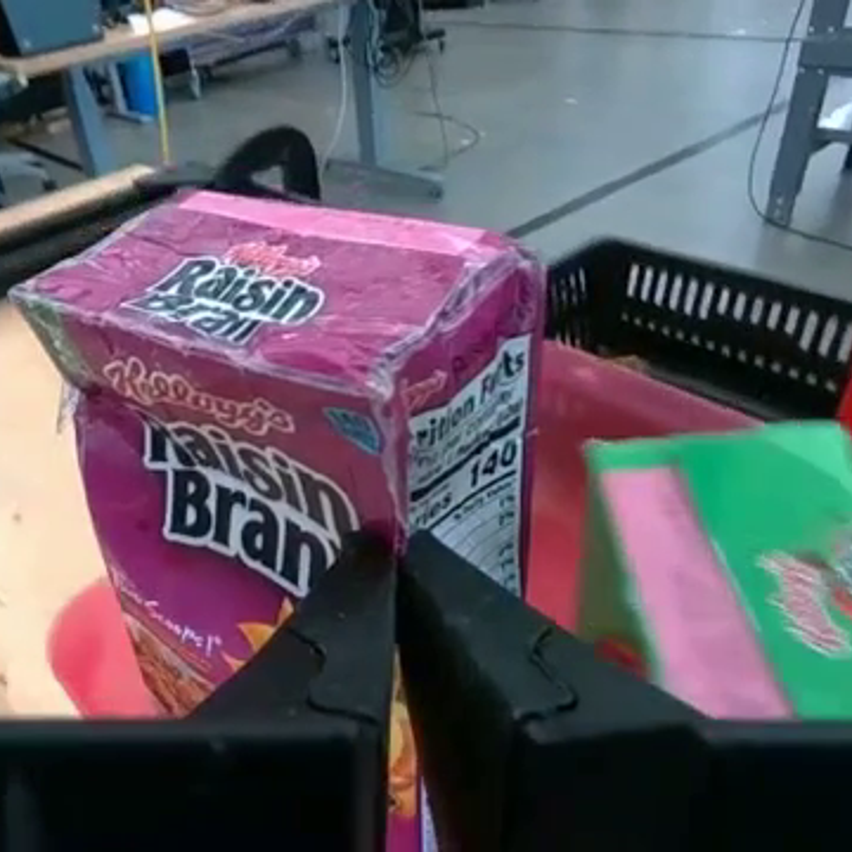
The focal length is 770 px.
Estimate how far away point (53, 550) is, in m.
0.304
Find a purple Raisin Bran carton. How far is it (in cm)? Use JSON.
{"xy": [292, 344], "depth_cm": 9.6}
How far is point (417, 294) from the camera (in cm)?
9.8
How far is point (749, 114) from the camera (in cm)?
321.1
